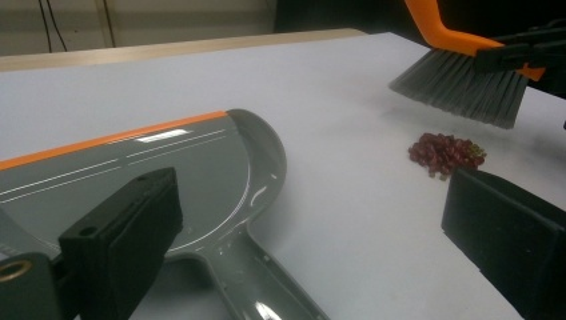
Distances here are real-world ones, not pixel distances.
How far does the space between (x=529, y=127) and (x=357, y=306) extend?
38.0cm

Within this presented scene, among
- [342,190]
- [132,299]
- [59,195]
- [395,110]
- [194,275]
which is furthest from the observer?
[395,110]

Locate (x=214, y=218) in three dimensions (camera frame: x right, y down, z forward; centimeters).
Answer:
(-4.5, 3.8, 18.8)

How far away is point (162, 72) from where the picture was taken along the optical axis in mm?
333

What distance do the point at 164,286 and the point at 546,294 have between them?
0.153 meters

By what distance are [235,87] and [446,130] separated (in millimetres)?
249

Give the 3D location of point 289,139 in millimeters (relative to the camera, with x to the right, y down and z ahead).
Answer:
(5, -20, 271)

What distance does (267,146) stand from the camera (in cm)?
23.3

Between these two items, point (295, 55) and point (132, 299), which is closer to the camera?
point (132, 299)

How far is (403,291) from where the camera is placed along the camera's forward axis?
0.556 ft

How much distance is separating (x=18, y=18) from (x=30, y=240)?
50.13 inches

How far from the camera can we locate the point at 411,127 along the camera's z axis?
326 millimetres

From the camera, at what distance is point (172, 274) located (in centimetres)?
15.6

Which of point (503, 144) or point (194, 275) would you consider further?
point (503, 144)

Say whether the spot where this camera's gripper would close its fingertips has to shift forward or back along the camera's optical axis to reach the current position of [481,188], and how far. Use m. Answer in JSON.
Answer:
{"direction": "back", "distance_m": 0.037}

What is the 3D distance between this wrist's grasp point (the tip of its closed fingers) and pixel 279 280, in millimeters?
48

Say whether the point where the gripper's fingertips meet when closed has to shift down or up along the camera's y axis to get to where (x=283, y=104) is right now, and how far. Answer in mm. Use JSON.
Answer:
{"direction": "up", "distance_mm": 69}

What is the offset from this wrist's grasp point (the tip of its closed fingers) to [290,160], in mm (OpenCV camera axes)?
(-4, -7, 134)

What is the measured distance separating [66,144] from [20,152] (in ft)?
0.088

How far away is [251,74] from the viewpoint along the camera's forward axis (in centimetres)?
36.9

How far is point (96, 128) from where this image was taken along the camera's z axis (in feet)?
0.788

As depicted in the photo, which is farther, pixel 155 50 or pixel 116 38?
pixel 116 38

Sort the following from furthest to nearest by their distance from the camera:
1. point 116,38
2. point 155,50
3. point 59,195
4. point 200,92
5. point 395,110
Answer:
1. point 116,38
2. point 155,50
3. point 395,110
4. point 200,92
5. point 59,195

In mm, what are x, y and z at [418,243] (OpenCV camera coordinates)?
(93, 57, 199)

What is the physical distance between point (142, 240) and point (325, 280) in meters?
0.125

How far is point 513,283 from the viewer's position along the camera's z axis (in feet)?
0.221

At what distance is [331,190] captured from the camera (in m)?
0.227
